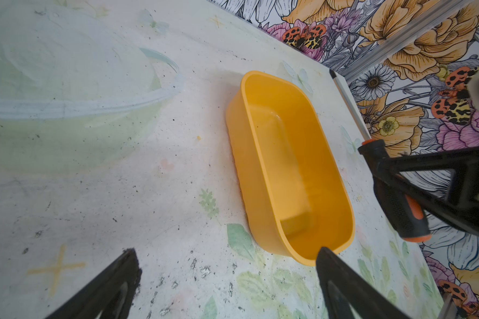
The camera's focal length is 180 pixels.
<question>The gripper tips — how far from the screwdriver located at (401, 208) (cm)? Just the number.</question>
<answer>18.9</answer>
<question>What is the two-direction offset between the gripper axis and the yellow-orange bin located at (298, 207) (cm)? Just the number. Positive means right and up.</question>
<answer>(12.3, -12.6)</answer>
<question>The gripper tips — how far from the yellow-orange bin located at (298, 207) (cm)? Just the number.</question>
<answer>25.3</answer>
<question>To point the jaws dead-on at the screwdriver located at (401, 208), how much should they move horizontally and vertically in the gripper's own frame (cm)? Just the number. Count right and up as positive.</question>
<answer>(17.1, -3.5)</answer>
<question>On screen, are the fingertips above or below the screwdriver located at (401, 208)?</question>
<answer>below</answer>
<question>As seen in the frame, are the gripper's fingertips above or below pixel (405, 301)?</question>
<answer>above</answer>
